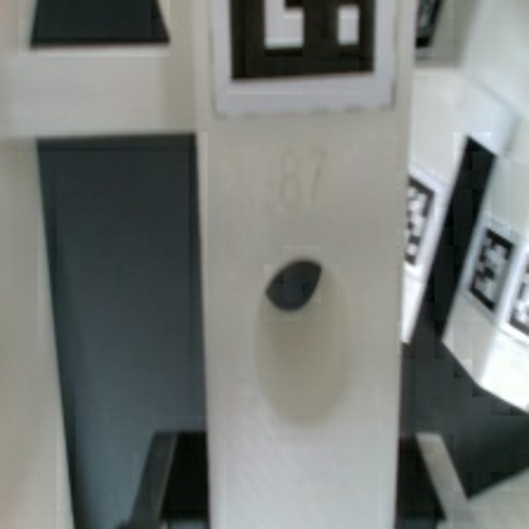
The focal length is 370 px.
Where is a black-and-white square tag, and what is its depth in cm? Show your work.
Location: (494, 253)
Endpoints: (474, 265), (506, 274)
Apparent span = √((506 − 474)² + (274 − 265)²) = 33 px
Real span ≈ 1.6 cm
Depth = focal length × real span ÷ apparent span = 370 × 1.6 ÷ 33 = 17.9 cm
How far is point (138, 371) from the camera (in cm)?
19.4
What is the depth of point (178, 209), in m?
0.183
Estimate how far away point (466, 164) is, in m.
0.192
